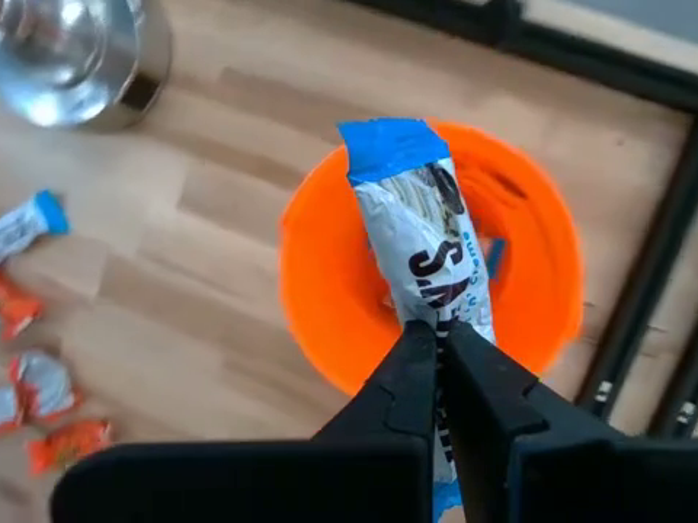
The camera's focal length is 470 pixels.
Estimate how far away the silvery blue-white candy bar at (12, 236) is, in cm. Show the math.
Real size ~ 2.9 cm
Edges: (3, 217), (20, 250)
Size in the image = sqrt((20 - 3)**2 + (250 - 217)**2) = 37 px
Depth = focal length * real size / size in the image = 470 * 2.9 / 37 = 36.8 cm
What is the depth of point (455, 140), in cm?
23.3
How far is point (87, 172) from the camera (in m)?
0.370
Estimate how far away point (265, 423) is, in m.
0.374
